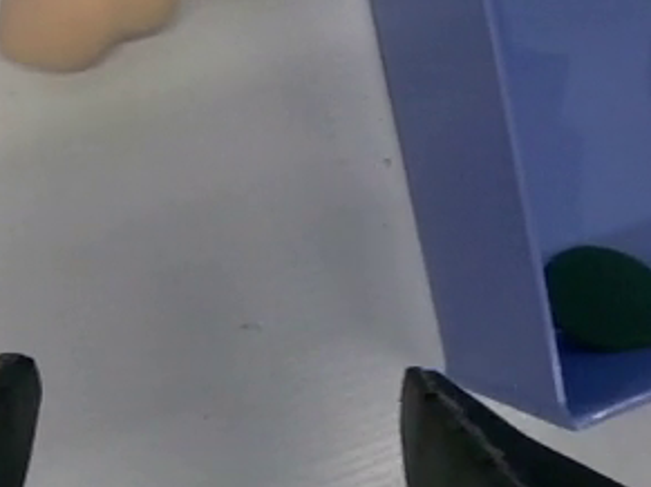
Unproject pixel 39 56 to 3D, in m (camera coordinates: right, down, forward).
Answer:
(-0.086, -0.056, 0.258)

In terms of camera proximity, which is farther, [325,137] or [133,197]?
[325,137]

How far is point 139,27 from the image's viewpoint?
263 millimetres

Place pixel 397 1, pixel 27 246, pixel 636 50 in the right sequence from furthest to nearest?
pixel 636 50 > pixel 397 1 > pixel 27 246

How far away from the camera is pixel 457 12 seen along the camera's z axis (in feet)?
0.868

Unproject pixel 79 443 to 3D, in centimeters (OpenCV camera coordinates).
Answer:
(-8.1, 6.6, 28.2)

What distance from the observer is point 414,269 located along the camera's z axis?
0.326 metres

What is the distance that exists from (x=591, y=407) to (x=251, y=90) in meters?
0.149

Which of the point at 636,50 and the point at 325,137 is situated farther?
the point at 636,50

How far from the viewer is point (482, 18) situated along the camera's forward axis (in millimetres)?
255

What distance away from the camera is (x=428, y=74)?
290 mm

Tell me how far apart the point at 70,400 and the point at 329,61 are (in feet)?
0.479

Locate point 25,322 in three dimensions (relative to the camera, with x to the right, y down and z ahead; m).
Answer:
(-0.096, 0.026, 0.275)

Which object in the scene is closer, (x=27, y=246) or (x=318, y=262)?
(x=27, y=246)

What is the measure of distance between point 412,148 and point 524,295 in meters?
0.072

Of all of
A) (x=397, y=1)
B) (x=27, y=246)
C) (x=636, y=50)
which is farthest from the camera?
(x=636, y=50)

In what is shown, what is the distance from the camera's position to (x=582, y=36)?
34.6 cm

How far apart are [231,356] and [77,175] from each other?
0.080m

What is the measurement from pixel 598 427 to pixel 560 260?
7.4cm

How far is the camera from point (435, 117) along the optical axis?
0.292 meters

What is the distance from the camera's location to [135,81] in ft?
0.937

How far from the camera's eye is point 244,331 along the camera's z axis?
0.303 m

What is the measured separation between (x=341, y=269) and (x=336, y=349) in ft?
0.095
